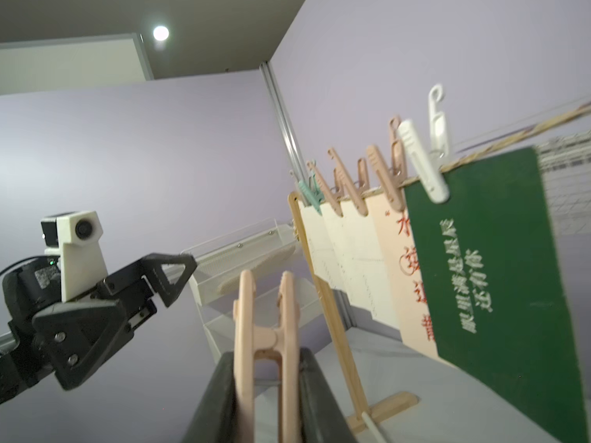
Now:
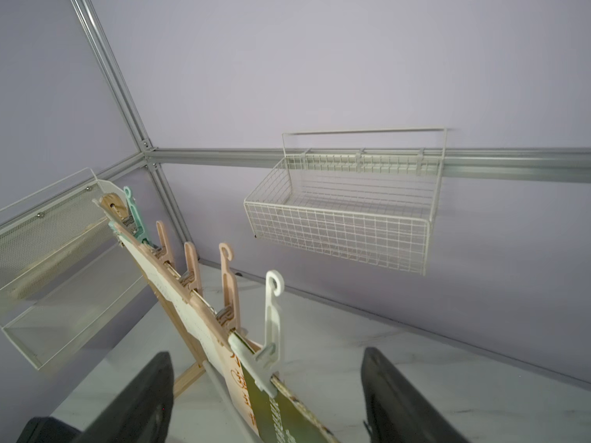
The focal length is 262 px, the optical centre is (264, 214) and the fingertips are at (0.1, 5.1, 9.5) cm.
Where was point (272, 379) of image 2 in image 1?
[442, 169]
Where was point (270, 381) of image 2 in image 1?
[440, 171]
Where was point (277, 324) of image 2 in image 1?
[444, 133]
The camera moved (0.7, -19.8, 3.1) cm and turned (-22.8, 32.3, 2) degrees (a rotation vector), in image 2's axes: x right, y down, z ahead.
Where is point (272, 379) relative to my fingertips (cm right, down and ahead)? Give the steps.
Match in image 1: (442, 169)
Lens distortion: small
With the camera's turn undone = (442, 169) rotated by (22.8, -32.3, -2) degrees = (279, 62)
Parallax in y = 62 - 379 = -317 px
Pixels from centre = 62 - 214 = -152 px
Depth = (focal length * move down - pixels from centre * move ahead) / parallax = (262 * (-19.8) - (-152) * 3.1) / (-317) = (-5187.6 - (-471.2)) / (-317) = -4716.4 / (-317) = 14.9 cm
Right of the camera ≈ 0.5 cm
Down from the camera ≈ 8.8 cm
Offset = (right, down, depth) - fingertips = (0.5, 8.8, 14.9) - (0.1, 5.1, 9.5) = (0.4, 3.7, 5.4) cm
Between the fingers? no
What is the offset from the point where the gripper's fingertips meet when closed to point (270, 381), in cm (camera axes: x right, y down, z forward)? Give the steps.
Match in image 1: (440, 171)
Lens distortion: small
With the camera's turn undone = (440, 171) rotated by (22.8, -32.3, -2) degrees = (278, 64)
Parallax in y = 64 - 381 = -317 px
Pixels from centre = 64 - 214 = -150 px
Depth = (focal length * move down - pixels from centre * move ahead) / parallax = (262 * (-19.8) - (-150) * 3.1) / (-317) = (-5187.6 - (-465)) / (-317) = -4722.6 / (-317) = 14.9 cm
Right of the camera ≈ 0.3 cm
Down from the camera ≈ 8.9 cm
Offset = (right, down, depth) - fingertips = (0.3, 8.9, 14.9) - (0.1, 5.1, 9.5) = (0.2, 3.8, 5.4) cm
Between the fingers? no
